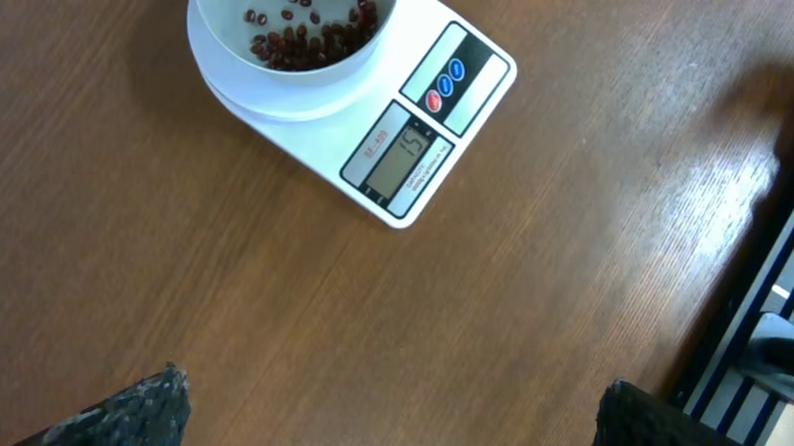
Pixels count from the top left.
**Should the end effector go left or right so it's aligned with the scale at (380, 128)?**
Left, as far as I can tell.

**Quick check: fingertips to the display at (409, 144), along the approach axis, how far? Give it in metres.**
Estimated 0.243 metres.

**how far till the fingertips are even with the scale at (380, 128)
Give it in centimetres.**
Around 24.6 centimetres to go.

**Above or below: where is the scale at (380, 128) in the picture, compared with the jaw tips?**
The scale at (380, 128) appears above the jaw tips in the picture.

